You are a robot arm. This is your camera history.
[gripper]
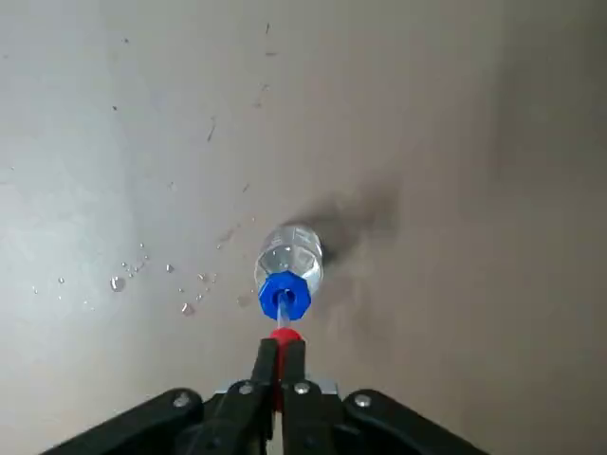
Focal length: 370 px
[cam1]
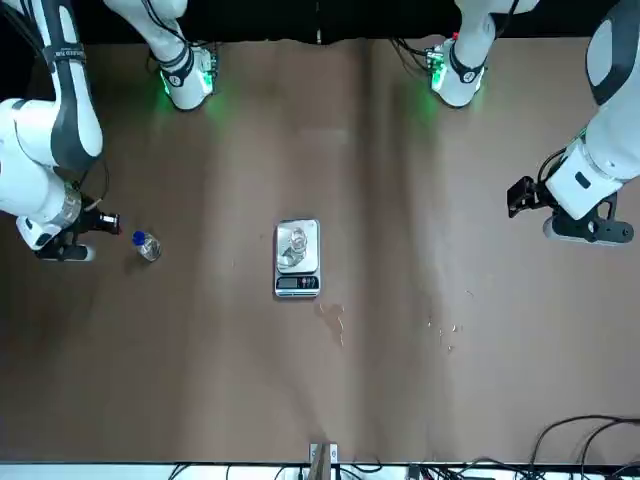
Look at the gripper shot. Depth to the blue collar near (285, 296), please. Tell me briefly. The blue collar near (285, 296) sits 251 mm from the camera.
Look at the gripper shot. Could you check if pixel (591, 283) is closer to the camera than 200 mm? nope
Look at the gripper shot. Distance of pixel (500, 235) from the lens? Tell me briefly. The range from the camera to pixel (500, 235) is 351 mm.
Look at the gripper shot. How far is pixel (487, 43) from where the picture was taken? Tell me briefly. The camera is separated from pixel (487, 43) by 304 mm.
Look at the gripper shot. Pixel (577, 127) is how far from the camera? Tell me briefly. The z-distance from the camera to pixel (577, 127) is 323 mm.
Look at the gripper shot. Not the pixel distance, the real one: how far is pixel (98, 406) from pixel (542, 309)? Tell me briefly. As the crow flies, pixel (98, 406) to pixel (542, 309) is 489 mm.
